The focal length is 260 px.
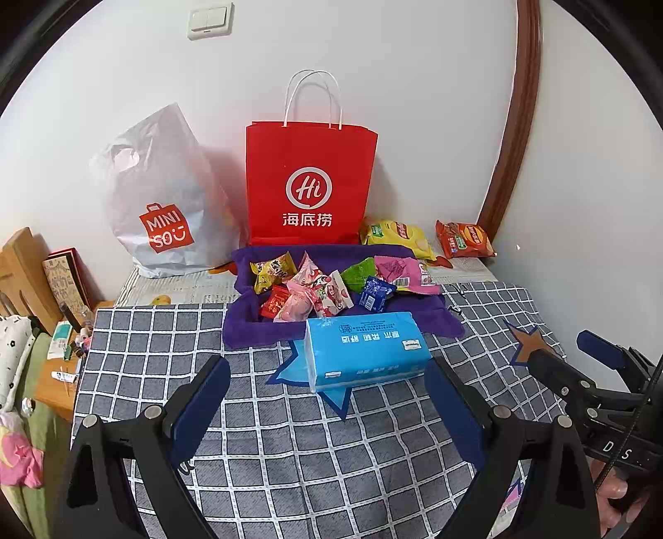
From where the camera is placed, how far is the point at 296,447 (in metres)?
0.25

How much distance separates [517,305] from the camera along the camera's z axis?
0.49 meters

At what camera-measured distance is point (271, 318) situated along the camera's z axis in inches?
15.06

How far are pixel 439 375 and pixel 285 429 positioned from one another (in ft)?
0.78

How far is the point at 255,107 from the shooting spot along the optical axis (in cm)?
39.9

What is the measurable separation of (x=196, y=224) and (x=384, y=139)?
43.8cm

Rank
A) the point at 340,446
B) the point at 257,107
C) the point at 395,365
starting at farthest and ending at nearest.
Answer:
1. the point at 257,107
2. the point at 395,365
3. the point at 340,446

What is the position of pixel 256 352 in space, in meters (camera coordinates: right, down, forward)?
(-0.100, 0.092, 0.347)

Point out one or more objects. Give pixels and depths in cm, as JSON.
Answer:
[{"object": "blue tissue pack", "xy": [365, 353], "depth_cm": 30.1}]

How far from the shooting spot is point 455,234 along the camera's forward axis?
24.76 inches

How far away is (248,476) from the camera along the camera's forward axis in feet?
0.70

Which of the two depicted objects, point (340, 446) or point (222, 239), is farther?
point (222, 239)

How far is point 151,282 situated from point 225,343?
0.24 meters

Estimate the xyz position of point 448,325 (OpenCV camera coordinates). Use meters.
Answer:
(0.208, 0.063, 0.401)

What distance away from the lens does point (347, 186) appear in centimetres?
44.8

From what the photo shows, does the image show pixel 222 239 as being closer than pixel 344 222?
Yes

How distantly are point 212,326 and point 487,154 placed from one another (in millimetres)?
802

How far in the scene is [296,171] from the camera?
41.4 cm
